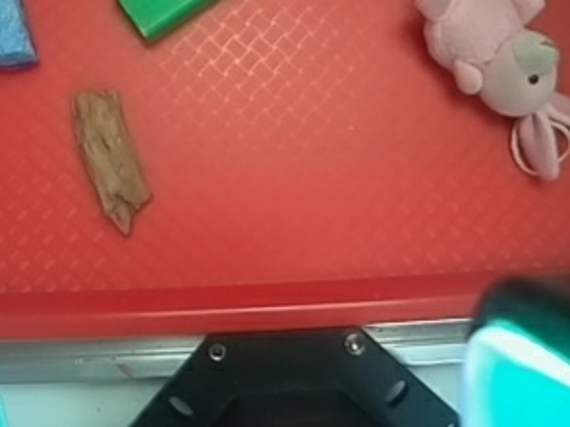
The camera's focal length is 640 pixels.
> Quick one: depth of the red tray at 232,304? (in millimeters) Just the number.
287
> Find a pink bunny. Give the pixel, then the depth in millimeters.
497,43, 282 mm
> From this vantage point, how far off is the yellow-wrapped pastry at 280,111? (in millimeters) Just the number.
No yellow-wrapped pastry visible.
